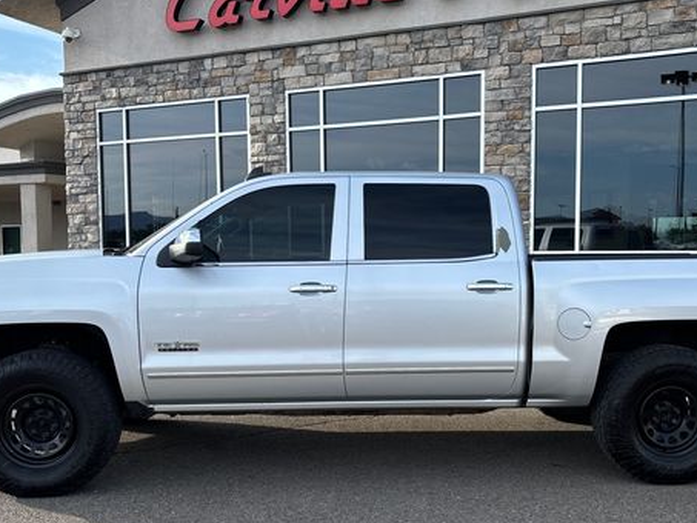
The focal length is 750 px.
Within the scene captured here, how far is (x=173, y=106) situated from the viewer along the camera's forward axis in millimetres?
14362

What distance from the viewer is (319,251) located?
4.89 meters

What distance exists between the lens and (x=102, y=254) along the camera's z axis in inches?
196

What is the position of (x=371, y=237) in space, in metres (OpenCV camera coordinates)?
(0.15, -0.15, 4.92)

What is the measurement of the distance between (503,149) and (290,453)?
730 centimetres

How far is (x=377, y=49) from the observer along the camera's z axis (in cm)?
1237

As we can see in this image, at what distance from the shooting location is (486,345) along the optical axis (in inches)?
186

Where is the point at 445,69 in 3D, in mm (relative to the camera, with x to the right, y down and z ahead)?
(1536, -3022, 11933)

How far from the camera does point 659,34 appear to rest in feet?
34.9

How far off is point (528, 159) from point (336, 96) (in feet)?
11.5

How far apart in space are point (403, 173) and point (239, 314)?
1.52m

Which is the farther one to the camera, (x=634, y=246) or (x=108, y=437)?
(x=634, y=246)

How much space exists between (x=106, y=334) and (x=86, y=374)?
271 millimetres

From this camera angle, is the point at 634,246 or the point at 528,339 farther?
the point at 634,246

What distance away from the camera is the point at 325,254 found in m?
4.87

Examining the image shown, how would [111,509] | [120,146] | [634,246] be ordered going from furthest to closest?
[120,146]
[634,246]
[111,509]

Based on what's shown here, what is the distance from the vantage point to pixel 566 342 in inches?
187

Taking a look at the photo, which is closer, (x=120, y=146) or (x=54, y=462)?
(x=54, y=462)

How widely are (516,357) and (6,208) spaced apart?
2517 cm

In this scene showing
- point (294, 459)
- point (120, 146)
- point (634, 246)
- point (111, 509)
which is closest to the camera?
point (111, 509)

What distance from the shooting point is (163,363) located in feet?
15.4

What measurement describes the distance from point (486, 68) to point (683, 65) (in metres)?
2.82

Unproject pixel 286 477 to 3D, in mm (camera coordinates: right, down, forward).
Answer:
(-415, 1462, 5027)
